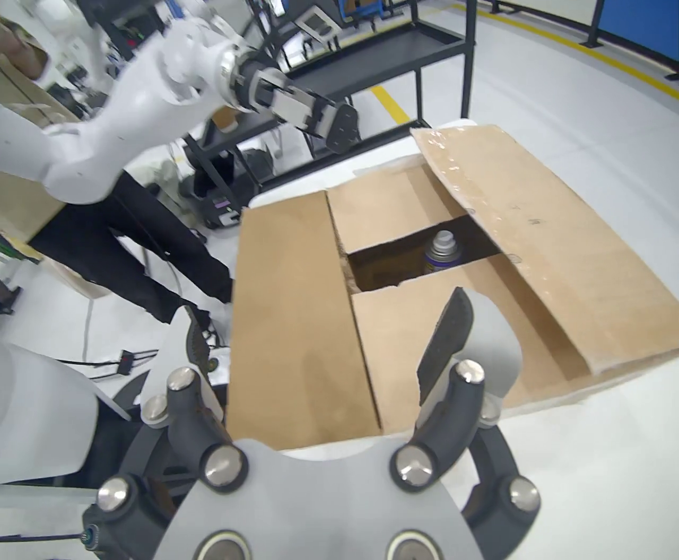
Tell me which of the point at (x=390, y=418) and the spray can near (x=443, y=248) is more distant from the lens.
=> spray can near (x=443, y=248)
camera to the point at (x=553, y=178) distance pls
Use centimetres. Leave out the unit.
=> 23.4
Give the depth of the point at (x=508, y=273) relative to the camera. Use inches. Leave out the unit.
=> 7.8
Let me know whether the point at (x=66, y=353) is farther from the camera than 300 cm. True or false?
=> false
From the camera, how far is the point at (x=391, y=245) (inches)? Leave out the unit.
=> 11.1
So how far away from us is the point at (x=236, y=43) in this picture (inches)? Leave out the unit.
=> 11.9
